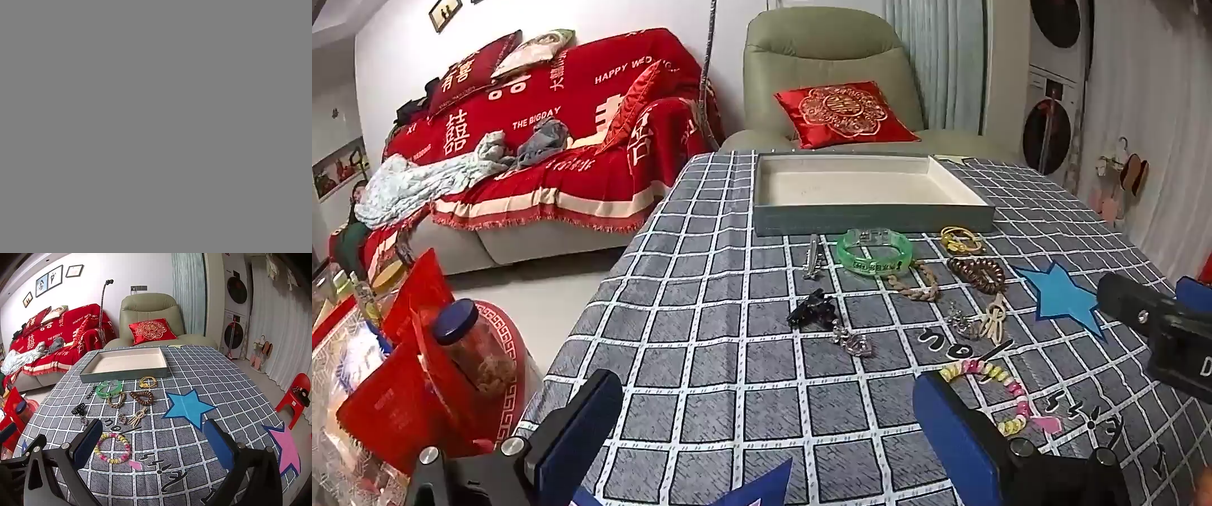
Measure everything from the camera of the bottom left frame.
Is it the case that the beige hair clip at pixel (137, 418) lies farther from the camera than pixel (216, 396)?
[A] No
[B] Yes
[A]
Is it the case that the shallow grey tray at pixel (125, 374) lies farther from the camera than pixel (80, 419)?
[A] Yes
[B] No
[A]
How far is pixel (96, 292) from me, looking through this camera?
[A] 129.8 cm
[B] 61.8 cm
[A]
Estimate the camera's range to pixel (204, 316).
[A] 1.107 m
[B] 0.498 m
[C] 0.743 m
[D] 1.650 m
[A]
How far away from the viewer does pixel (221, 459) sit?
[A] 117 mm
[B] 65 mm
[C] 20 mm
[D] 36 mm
[B]
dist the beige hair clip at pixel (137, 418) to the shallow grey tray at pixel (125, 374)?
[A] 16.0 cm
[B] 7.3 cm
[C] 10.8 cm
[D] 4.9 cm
[A]
